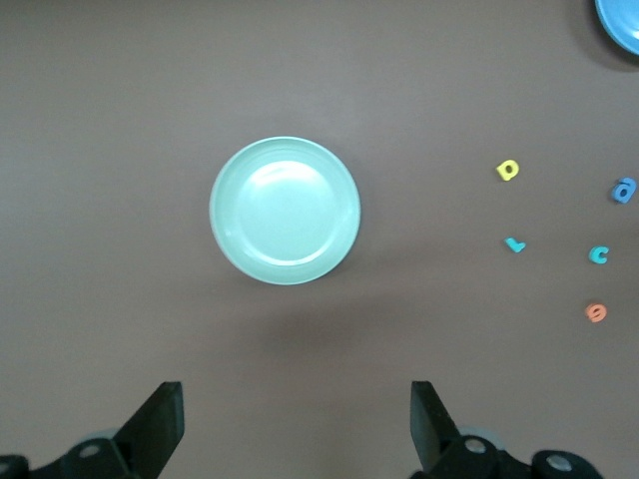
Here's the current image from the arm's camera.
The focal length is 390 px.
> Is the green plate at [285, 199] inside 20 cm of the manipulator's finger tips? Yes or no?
No.
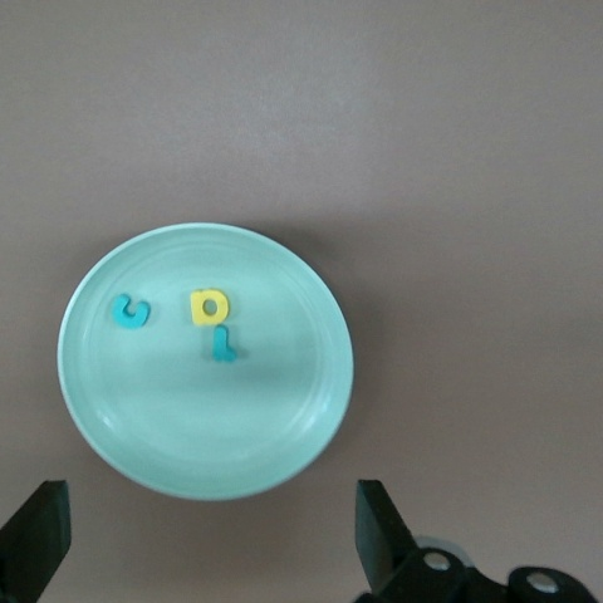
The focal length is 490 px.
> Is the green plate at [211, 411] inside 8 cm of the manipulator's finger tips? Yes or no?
No.
